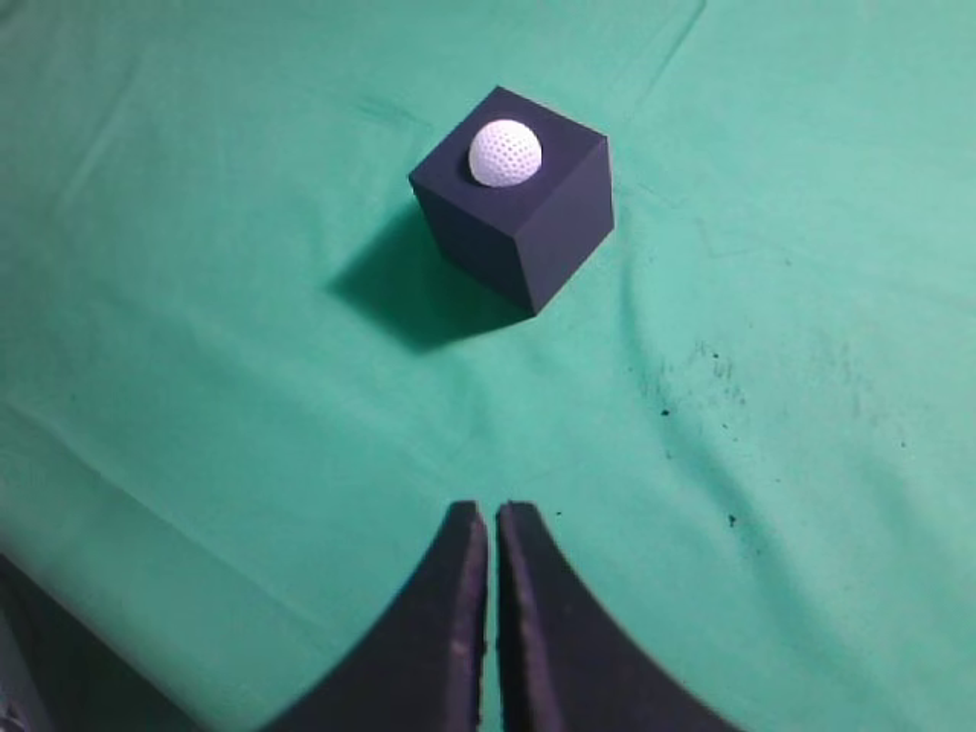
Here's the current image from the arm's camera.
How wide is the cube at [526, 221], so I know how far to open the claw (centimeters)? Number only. 11.3
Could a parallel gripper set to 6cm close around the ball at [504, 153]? Yes
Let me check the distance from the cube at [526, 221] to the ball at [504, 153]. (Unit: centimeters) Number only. 4.0
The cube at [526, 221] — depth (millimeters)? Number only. 382
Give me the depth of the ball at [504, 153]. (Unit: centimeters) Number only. 39.1
